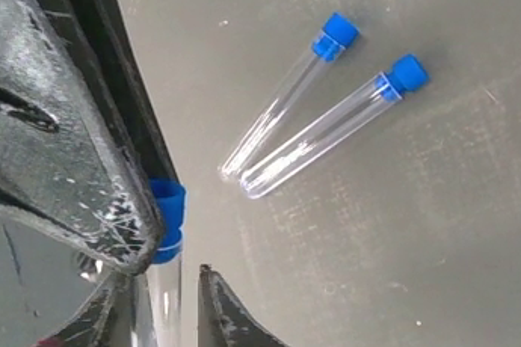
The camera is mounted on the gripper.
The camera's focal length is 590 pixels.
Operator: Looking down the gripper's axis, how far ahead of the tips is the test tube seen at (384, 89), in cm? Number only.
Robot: 10.0
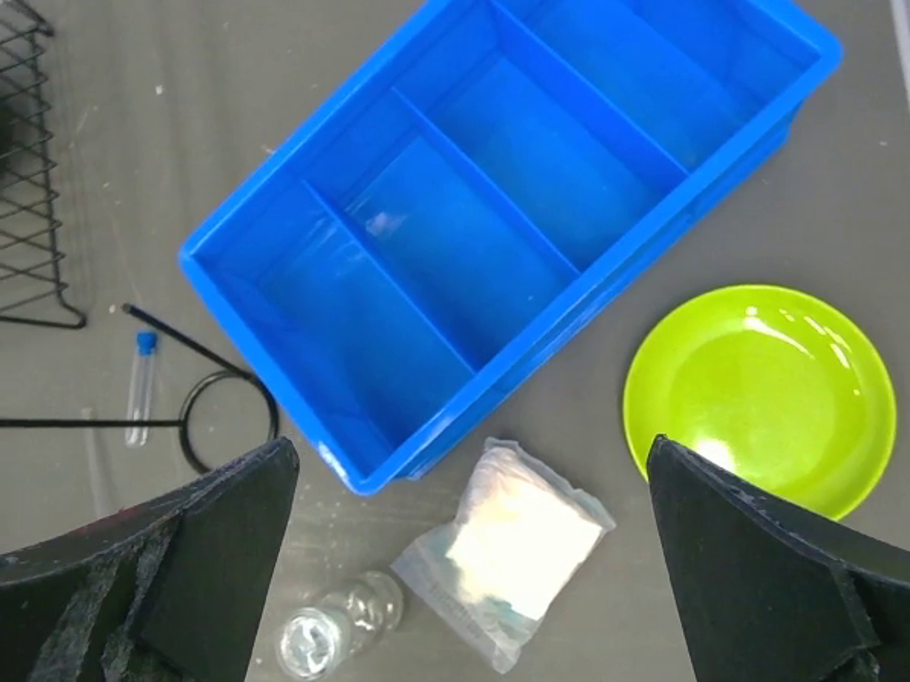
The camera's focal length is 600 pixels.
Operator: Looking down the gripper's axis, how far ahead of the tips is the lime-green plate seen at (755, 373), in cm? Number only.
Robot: 15.1
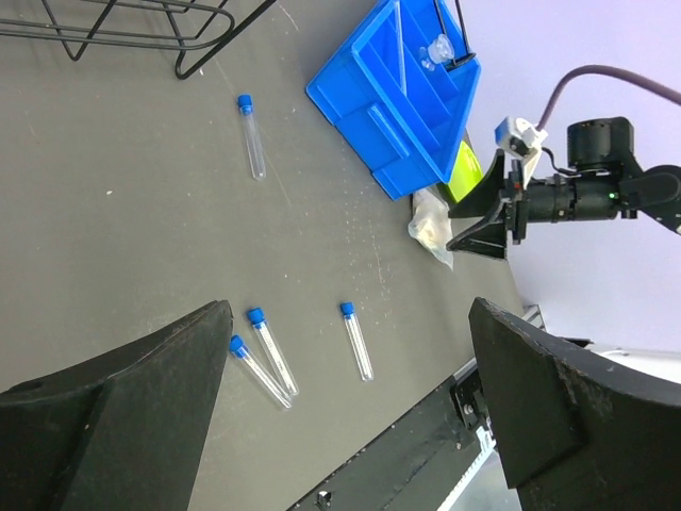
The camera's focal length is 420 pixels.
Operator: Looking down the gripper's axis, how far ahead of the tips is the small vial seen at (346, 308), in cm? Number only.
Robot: 16.4
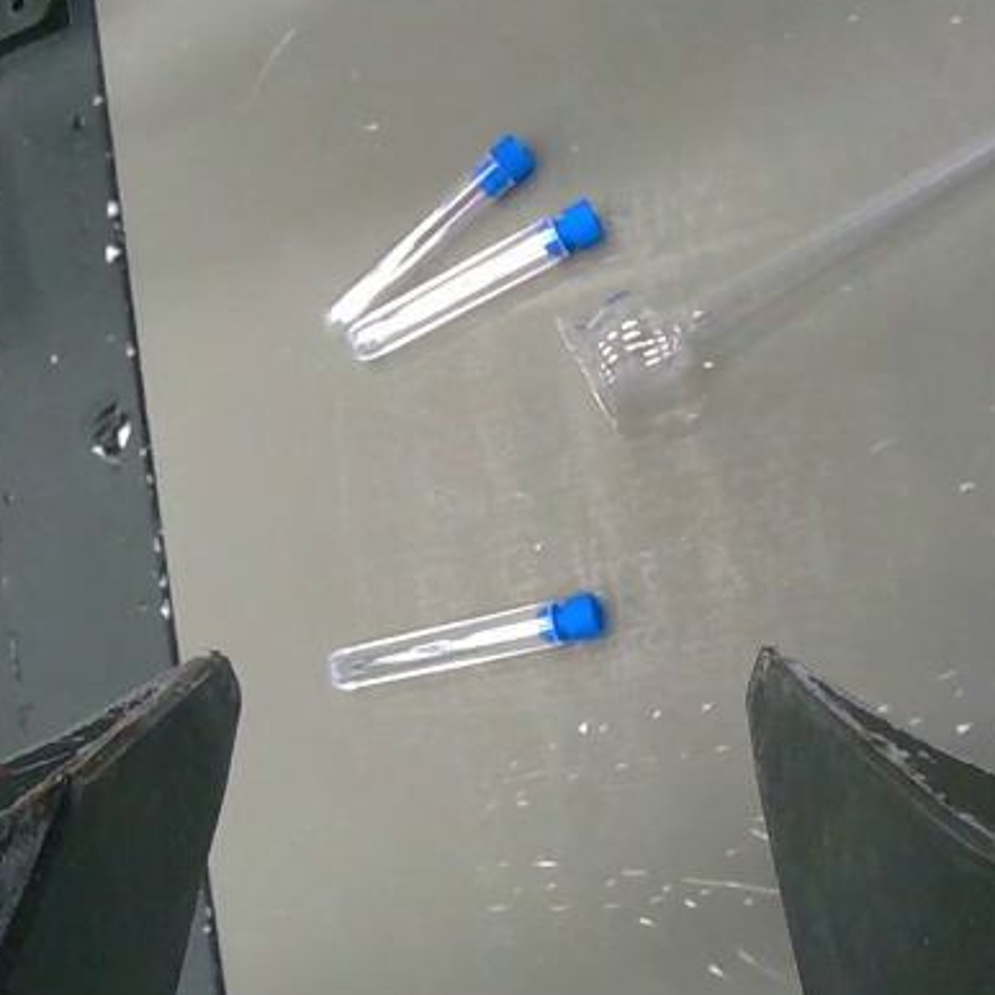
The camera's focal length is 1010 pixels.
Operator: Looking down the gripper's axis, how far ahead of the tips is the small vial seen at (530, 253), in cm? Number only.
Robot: 18.7
